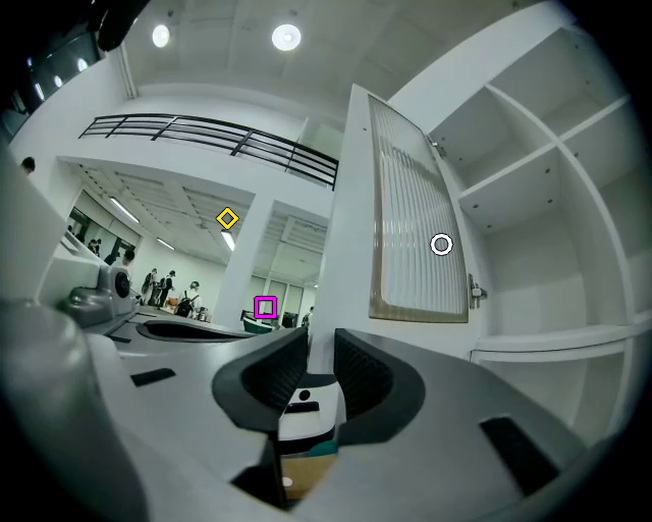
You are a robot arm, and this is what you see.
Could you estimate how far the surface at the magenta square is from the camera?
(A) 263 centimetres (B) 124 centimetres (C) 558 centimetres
C

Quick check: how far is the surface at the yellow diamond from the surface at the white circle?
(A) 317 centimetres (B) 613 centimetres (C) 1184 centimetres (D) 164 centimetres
A

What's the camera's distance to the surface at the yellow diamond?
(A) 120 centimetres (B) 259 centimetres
B

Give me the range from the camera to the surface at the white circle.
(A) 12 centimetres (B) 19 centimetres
B

